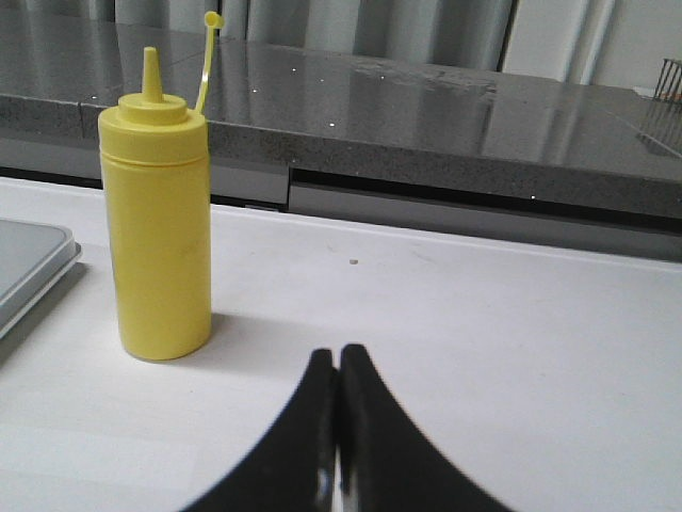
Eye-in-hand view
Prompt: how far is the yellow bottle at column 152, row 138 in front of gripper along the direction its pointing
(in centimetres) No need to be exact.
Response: 19

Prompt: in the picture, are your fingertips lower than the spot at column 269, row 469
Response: no

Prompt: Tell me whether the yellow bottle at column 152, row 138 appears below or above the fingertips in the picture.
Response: above

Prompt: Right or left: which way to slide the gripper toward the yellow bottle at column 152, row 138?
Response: left

